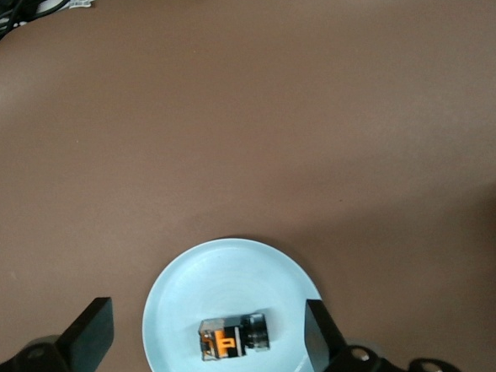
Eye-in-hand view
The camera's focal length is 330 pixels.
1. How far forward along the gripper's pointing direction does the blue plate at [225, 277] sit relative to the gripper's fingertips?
~17 cm
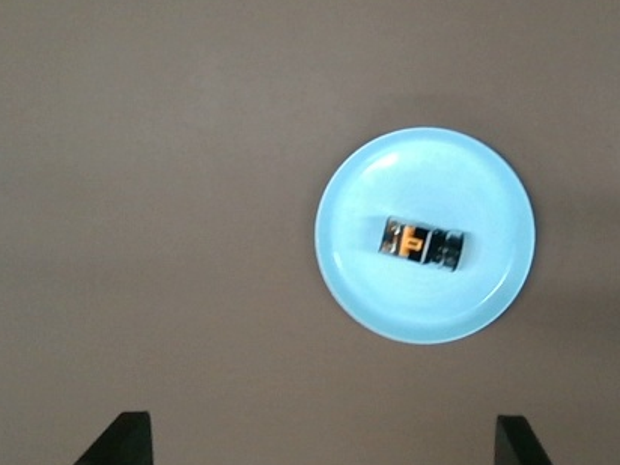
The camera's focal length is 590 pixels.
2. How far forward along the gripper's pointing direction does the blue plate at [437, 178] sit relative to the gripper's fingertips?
~34 cm
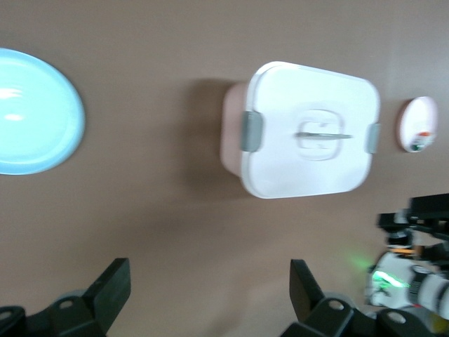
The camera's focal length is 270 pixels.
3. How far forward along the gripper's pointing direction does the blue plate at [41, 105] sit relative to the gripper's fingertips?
~28 cm
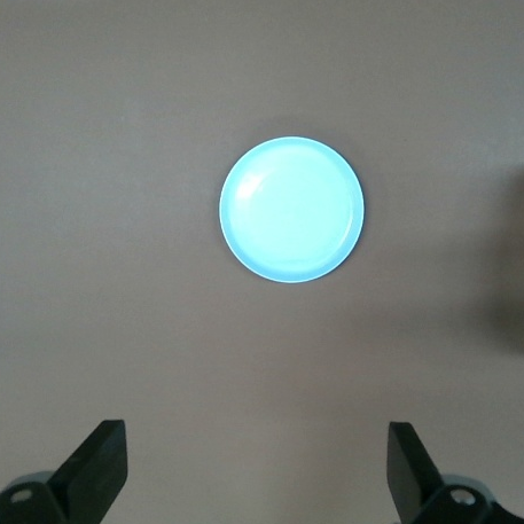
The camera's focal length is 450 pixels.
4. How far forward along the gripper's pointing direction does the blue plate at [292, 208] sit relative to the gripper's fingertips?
~43 cm
